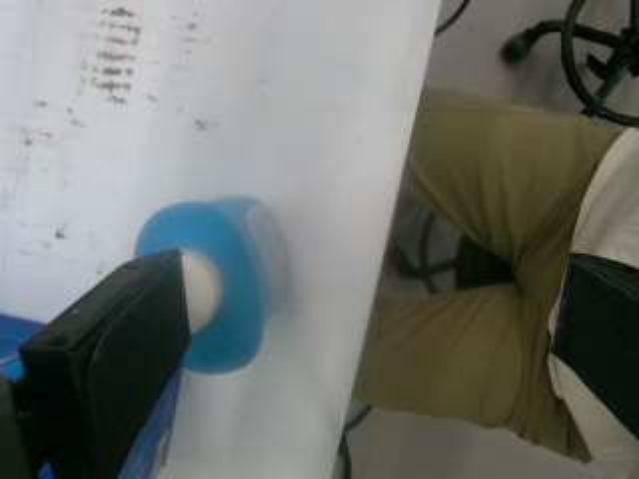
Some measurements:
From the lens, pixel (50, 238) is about 351 mm away.
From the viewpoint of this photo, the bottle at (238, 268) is 187 mm away.
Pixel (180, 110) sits 342 mm from the camera.
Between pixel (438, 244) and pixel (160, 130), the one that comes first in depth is pixel (160, 130).
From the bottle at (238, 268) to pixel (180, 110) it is 207 mm.
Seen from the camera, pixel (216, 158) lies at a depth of 346 mm.
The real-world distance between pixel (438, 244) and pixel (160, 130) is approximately 681 mm.
